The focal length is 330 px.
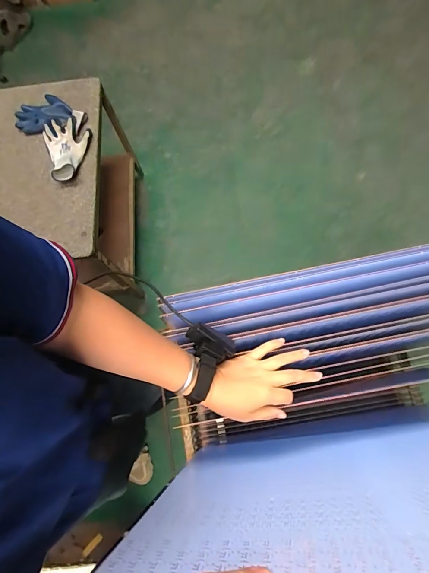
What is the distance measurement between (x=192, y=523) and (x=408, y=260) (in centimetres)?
47.7

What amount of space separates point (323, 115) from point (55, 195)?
124.0 centimetres

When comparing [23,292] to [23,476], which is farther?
[23,292]

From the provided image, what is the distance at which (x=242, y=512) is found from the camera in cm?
38.0

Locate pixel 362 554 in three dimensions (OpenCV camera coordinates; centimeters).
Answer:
(12.5, 22.6, 28.2)

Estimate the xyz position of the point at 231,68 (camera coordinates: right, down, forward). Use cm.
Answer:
(7.7, -100.8, 155.1)

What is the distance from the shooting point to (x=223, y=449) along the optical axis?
24.68 inches

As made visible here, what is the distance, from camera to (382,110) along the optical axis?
1603 mm

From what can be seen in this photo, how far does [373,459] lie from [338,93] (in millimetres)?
1575

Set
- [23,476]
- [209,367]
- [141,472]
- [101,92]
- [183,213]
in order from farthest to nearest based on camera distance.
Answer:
[183,213] > [141,472] > [101,92] > [209,367] > [23,476]

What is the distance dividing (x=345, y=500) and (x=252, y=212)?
4.053 feet

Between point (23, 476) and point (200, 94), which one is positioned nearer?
point (23, 476)

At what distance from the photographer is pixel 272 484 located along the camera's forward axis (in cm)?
44.9

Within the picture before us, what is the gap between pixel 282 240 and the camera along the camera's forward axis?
1.45 m

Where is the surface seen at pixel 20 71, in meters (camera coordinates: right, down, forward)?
(-1.011, -1.115, 1.740)

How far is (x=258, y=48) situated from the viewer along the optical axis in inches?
60.54

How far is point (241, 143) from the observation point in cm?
155.7

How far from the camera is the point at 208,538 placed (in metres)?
0.34

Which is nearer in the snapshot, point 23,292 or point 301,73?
point 23,292

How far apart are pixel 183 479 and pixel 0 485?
1.058 ft

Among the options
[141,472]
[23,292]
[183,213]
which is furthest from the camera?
[183,213]

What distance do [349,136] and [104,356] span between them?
154.3cm

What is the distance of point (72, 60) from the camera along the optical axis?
1.67 metres
